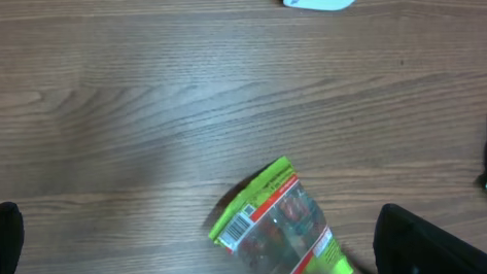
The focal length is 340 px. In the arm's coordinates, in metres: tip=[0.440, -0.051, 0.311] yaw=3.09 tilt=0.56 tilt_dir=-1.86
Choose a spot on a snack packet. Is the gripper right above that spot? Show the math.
Snack packet: pixel (271, 230)
Spot straight below the gripper: (154, 152)
Gap right in the picture ≈ 0.125 m
Gap up in the picture ≈ -0.080 m
Picture right, in the arm's axes = (cos(yaw), sin(yaw)) = (cos(3.09), sin(3.09)) = (-0.999, 0.052)
Picture up, in the arm's axes = (-sin(yaw), cos(yaw)) = (-0.052, -0.999)
Move = gap right · picture right + gap up · picture up = 0.125 · (-0.999, 0.052) + (-0.080) · (-0.052, -0.999) = (-0.121, 0.086) m
Target = tip + move = (0.440, -0.051) + (-0.121, 0.086) = (0.319, 0.035) m
Length of the move = √((-0.121)² + 0.086²) = 0.148 m
Lined up (within 0.02 m)? 0.148 ≥ 0.02, so no
